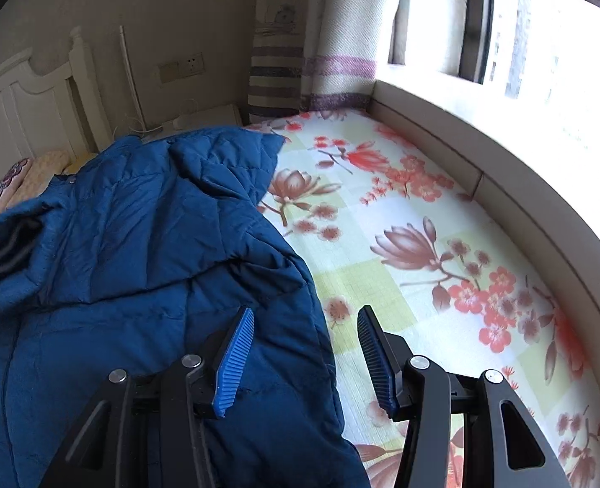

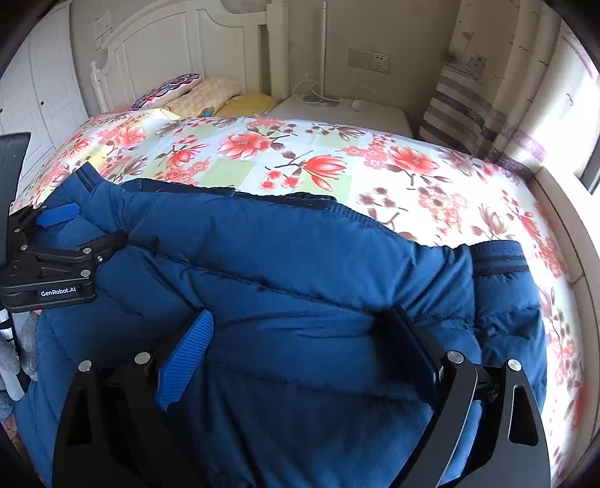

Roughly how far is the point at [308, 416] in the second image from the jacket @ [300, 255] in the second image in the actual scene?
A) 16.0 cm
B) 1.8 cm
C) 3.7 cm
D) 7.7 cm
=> D
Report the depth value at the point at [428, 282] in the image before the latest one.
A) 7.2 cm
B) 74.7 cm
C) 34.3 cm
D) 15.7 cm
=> D
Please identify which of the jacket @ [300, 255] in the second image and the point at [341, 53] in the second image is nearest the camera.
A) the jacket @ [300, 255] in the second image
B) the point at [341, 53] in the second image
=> A
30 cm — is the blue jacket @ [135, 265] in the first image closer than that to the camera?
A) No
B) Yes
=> B
